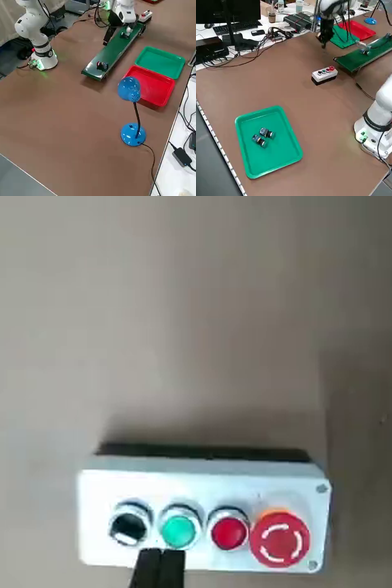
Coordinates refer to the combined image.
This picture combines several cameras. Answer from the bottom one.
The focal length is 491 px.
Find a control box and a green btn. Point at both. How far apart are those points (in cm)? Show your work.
Control box: at (101, 541), depth: about 33.8 cm
Green btn: at (178, 531), depth: about 32.6 cm
Difference in the image plane: about 5.4 cm
Depth difference = 33.8 - 32.6 = 1.2 cm
Straight-line distance = sqrt(difference in the image plane^2 + depth difference^2) = sqrt(5.4^2 + 1.2^2) = 5.5 cm
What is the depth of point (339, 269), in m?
0.36
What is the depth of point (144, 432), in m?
0.39
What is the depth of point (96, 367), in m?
0.38
